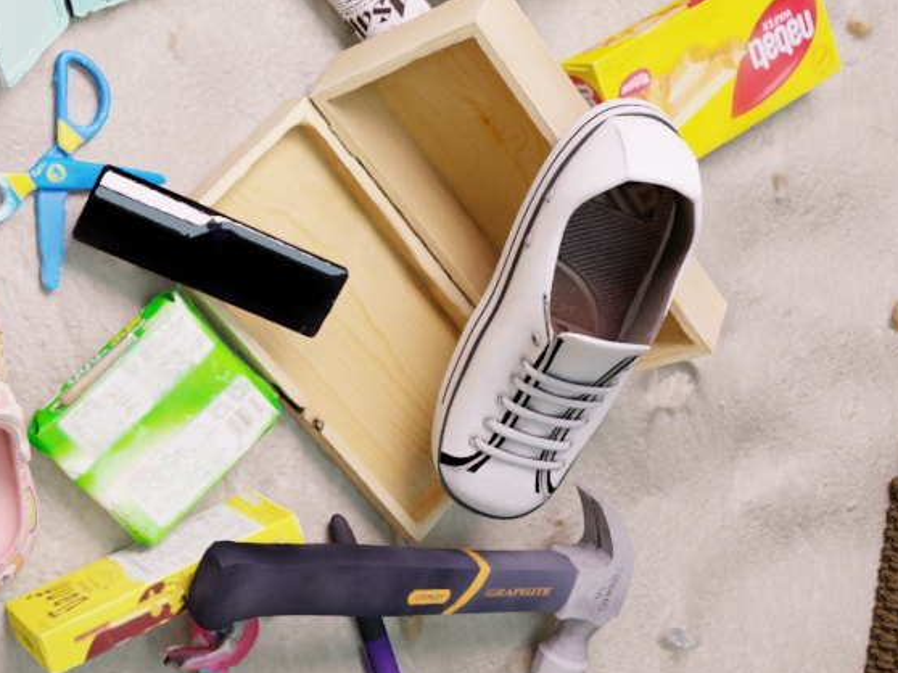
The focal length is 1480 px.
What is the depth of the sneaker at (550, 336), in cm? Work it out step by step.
Edge pixels: (661, 110), (478, 514)
True size across the line of sight ~ 23.2 cm
Apparent size = sqrt((661 - 478)**2 + (514 - 110)**2) = 444 px
Depth = focal length * true size / apparent size = 1480 * 23.2 / 444 = 77.3 cm
